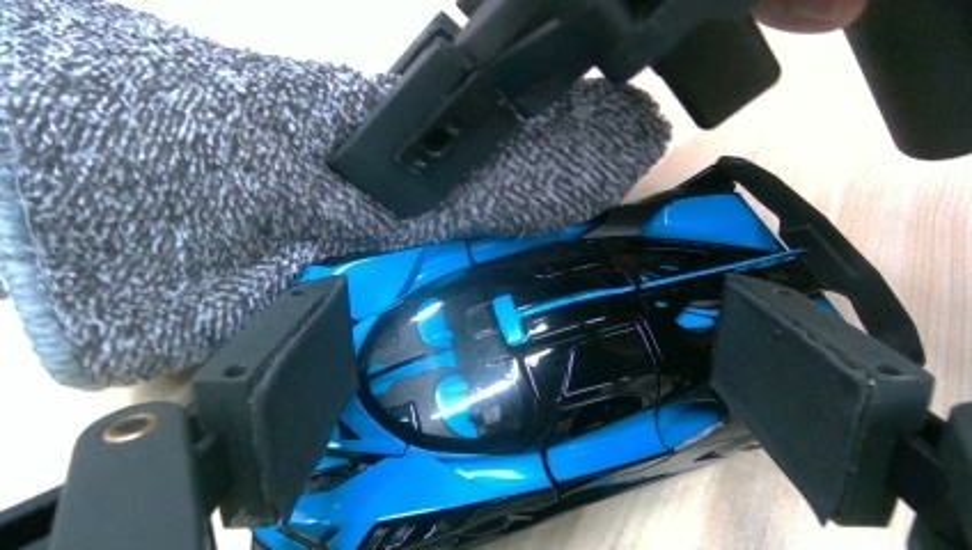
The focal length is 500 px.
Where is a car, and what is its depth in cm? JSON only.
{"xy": [535, 404], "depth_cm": 8.7}
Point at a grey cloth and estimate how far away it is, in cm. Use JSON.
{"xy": [177, 200], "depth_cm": 10.0}
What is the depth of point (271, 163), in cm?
10.5
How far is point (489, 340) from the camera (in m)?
0.092
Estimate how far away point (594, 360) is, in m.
0.089
